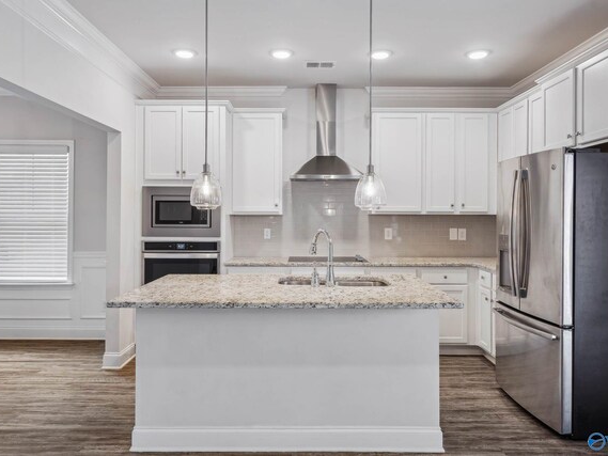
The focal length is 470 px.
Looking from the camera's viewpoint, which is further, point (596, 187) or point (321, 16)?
point (321, 16)

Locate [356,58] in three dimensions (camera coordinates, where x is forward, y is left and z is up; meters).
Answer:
(4.11, -0.46, 1.50)

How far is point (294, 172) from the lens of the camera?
5076mm

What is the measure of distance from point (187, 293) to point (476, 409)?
2.16 metres

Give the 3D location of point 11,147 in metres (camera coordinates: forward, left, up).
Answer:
(5.06, 3.15, 0.86)

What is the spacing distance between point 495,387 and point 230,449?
2.21 m

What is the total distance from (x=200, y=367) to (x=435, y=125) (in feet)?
11.0

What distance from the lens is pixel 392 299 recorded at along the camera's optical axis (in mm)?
2407

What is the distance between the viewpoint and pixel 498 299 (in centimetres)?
354

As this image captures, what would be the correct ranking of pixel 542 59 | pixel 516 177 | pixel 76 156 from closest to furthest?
pixel 516 177
pixel 542 59
pixel 76 156

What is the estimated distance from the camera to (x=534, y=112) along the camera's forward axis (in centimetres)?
390

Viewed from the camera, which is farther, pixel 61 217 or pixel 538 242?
pixel 61 217

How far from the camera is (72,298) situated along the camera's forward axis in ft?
16.9

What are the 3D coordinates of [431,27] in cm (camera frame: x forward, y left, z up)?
(345, -95, 149)

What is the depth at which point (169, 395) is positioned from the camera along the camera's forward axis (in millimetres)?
2664

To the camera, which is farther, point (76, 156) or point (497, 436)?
point (76, 156)

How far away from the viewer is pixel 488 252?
5.03m

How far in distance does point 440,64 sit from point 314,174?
60.6 inches

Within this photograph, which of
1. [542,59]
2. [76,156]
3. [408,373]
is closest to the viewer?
[408,373]

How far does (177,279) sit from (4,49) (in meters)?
1.68

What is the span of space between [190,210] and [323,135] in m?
1.62

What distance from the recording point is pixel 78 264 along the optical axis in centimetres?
512

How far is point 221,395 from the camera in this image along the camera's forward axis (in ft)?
8.75
